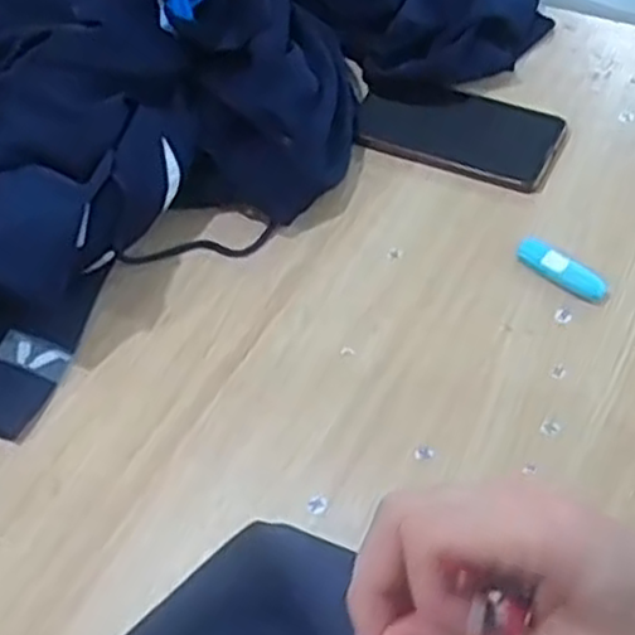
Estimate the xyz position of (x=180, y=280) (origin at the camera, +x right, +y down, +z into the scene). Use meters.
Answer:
(-0.097, -0.028, 0.658)

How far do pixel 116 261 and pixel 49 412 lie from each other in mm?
114

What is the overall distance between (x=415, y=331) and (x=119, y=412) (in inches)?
7.96

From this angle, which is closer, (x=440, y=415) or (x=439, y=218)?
(x=440, y=415)

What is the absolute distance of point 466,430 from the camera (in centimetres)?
55.3

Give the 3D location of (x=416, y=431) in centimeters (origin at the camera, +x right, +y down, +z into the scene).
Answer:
(6.3, 7.1, 55.7)

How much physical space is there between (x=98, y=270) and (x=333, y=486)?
0.786 ft

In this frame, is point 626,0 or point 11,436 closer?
point 11,436

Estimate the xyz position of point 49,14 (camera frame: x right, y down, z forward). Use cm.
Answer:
(-19.7, -22.6, 66.7)

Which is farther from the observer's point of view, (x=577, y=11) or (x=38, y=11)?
(x=577, y=11)

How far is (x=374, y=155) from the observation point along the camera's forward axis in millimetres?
693

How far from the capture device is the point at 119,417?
2.001 feet

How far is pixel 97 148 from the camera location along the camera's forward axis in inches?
24.51

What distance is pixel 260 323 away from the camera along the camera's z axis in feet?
2.04

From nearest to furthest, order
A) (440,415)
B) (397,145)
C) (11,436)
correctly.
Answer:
(440,415) → (11,436) → (397,145)

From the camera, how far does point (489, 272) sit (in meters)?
0.62

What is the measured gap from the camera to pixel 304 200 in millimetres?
645

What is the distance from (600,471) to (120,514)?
11.55 inches

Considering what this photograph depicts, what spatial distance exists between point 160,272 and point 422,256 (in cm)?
19.1

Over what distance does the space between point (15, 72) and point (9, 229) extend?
0.12 metres

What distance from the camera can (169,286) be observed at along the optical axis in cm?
65.6

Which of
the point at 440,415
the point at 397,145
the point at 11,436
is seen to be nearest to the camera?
the point at 440,415

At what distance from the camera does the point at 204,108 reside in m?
0.67
